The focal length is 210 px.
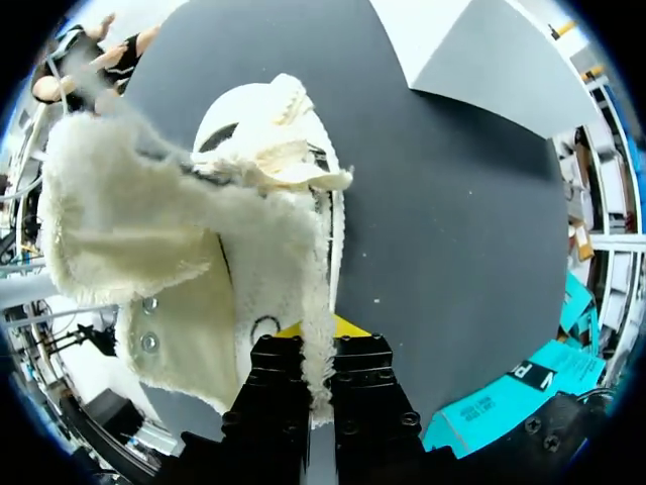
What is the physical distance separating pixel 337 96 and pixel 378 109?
3.6 centimetres

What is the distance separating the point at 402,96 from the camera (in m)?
0.156

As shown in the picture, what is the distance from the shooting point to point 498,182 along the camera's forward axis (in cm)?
16.2

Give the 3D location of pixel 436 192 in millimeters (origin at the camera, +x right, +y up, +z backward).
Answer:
(95, 39, -158)

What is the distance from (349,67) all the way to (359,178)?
117 mm

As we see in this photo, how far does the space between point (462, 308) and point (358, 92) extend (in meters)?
0.217

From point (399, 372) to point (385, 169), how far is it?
0.176m

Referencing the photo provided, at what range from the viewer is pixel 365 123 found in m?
0.154

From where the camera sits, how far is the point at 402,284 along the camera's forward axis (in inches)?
6.19

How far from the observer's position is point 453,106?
15.9cm

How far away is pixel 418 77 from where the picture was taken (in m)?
0.139

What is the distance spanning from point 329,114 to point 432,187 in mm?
103

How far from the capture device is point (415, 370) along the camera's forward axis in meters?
0.159

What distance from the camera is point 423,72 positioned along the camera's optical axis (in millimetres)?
131

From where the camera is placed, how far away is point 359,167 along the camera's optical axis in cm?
15.4

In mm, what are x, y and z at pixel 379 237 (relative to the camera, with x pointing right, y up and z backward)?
(42, 1, -156)

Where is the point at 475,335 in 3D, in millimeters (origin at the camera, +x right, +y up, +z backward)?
(158, -100, -162)

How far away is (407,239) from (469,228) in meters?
0.068
